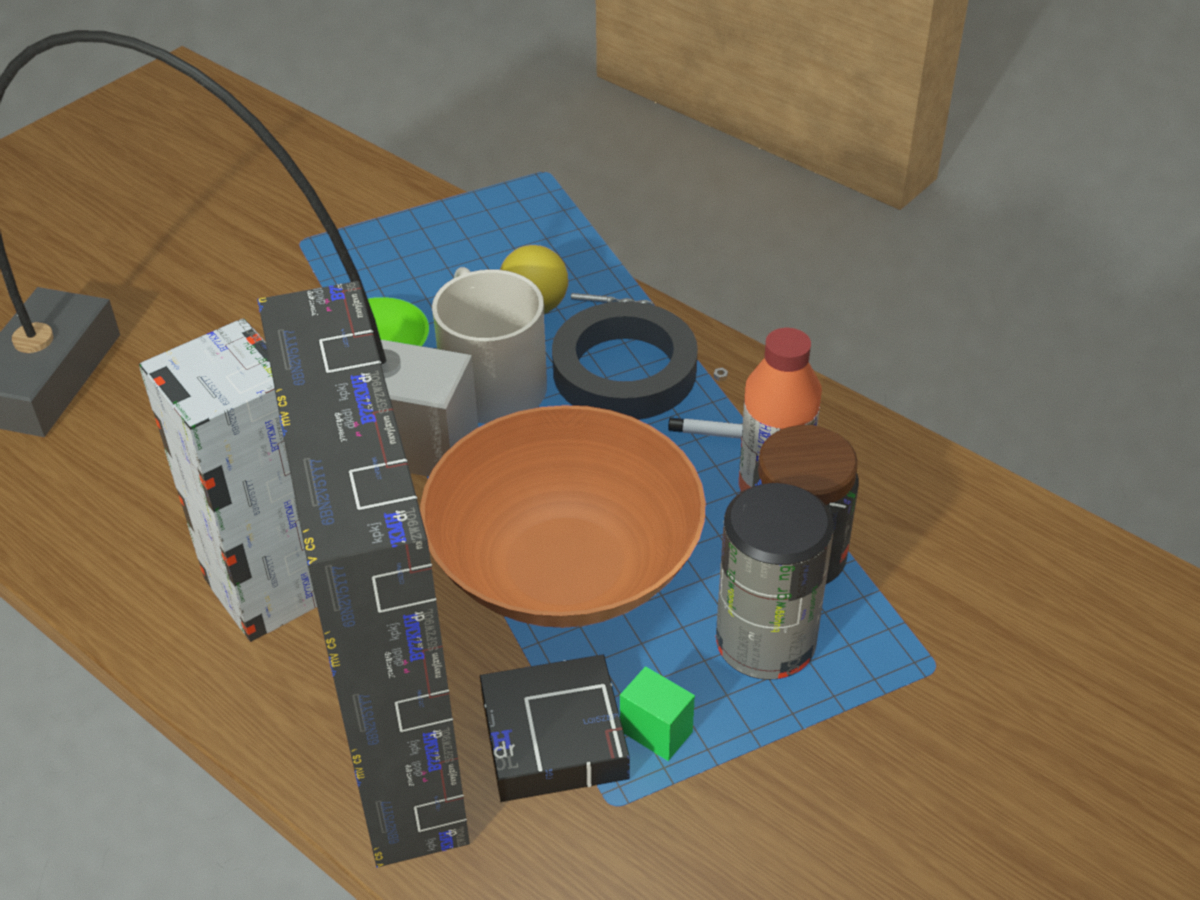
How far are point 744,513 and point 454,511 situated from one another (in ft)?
0.737

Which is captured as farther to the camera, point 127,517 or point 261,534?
point 127,517

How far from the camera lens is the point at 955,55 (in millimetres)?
2432

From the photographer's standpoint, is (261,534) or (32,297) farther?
(32,297)

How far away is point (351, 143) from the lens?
141.7 centimetres

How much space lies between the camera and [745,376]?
1.184 meters

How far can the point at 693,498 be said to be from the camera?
3.345ft

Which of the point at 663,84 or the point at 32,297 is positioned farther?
the point at 663,84

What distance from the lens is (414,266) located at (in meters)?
1.284

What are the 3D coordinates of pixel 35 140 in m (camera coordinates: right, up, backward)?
(-0.531, 0.291, -1.426)

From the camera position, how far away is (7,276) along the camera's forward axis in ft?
3.660

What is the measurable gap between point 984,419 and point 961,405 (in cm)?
4.1

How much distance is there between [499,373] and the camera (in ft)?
3.649

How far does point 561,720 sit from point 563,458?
0.222m

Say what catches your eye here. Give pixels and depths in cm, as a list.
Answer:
- bowl (563, 514): 107.5 cm
- box (554, 728): 92.2 cm

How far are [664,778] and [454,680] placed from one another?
0.503 feet

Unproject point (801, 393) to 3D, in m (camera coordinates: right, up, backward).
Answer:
(0.135, 0.038, -1.013)

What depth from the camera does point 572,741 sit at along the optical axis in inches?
36.04
